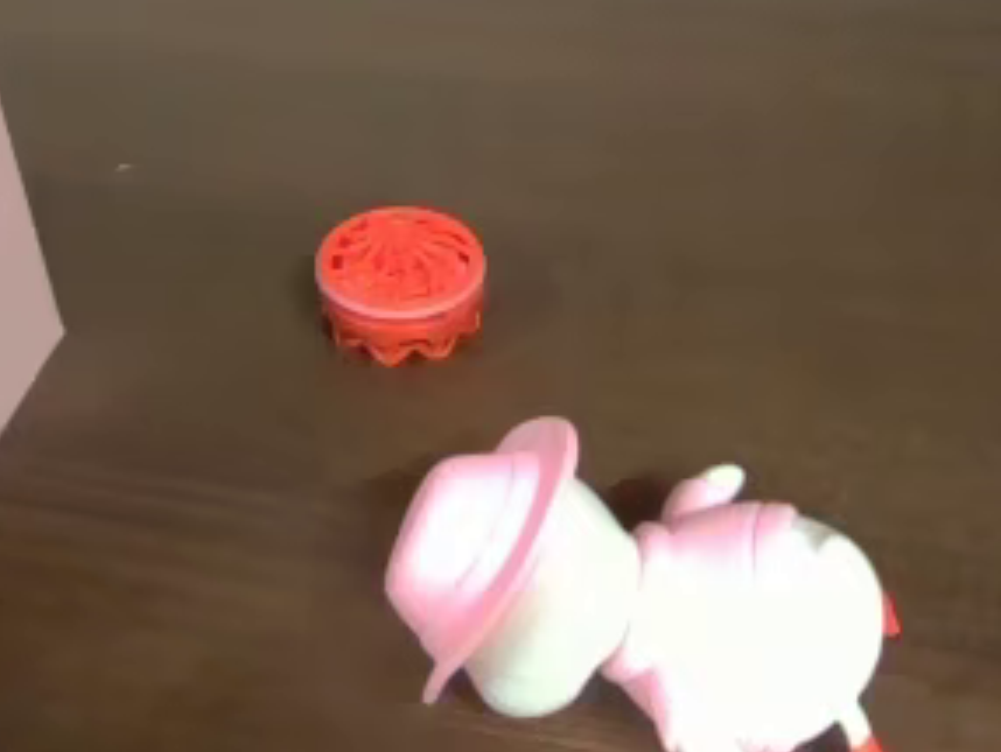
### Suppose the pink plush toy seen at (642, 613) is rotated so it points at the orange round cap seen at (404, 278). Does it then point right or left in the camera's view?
Left

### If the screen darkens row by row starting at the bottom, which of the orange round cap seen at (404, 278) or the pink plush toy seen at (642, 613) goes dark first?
The pink plush toy

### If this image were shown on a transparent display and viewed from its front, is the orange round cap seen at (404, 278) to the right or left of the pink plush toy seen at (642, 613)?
Left

